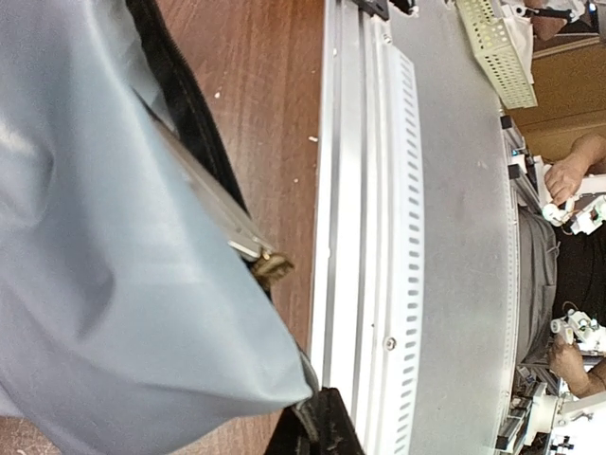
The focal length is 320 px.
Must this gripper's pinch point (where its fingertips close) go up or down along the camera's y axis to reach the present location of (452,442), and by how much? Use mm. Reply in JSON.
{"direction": "down", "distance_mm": 204}

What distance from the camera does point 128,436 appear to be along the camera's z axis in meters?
0.078

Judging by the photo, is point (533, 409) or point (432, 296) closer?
point (432, 296)

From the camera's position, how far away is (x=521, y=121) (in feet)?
6.806

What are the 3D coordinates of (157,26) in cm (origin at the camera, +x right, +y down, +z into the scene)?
(-6.5, -8.8, 10.3)

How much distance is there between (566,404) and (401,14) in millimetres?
988

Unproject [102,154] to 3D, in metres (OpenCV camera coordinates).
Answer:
(-0.061, -0.024, 0.078)

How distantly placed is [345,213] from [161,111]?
137 millimetres

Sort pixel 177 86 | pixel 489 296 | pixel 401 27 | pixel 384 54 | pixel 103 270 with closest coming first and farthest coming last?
pixel 103 270 → pixel 177 86 → pixel 384 54 → pixel 401 27 → pixel 489 296

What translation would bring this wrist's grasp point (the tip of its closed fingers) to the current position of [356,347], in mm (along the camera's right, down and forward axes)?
(29, 23, 115)

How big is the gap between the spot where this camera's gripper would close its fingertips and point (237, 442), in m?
0.086

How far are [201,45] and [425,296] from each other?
0.259 metres

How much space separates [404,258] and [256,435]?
17.3 cm

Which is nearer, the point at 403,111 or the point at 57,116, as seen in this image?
the point at 57,116

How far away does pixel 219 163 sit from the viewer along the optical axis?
0.102 metres

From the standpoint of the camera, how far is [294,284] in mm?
179

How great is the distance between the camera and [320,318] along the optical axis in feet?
0.621

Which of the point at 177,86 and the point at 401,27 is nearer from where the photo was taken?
the point at 177,86

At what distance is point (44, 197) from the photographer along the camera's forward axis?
0.081m

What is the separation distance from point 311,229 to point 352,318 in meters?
0.066

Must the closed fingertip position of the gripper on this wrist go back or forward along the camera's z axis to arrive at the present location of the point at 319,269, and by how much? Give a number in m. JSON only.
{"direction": "forward", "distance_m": 0.099}

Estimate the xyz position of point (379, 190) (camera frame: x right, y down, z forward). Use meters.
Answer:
(0.051, -0.035, 0.236)

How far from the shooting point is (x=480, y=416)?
1.272ft

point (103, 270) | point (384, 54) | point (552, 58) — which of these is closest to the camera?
point (103, 270)

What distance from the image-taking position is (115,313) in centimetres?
7.9

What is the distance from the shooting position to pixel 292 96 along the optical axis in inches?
7.40

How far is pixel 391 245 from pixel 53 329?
220mm
